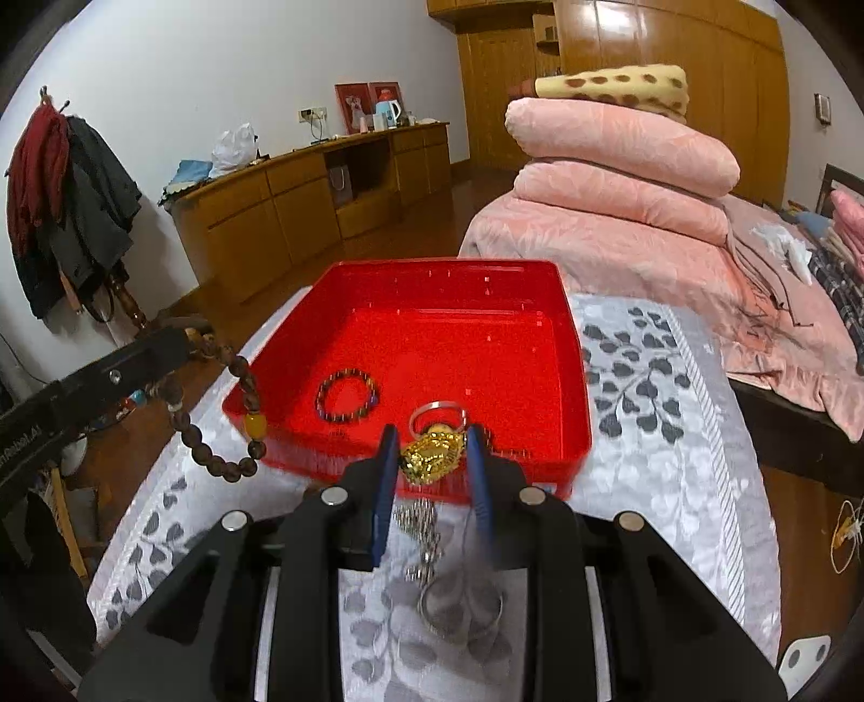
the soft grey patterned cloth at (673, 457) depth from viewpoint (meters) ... 0.202
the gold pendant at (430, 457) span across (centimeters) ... 1.7
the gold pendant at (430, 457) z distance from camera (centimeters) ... 11.7
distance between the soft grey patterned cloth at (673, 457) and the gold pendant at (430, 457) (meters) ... 0.212
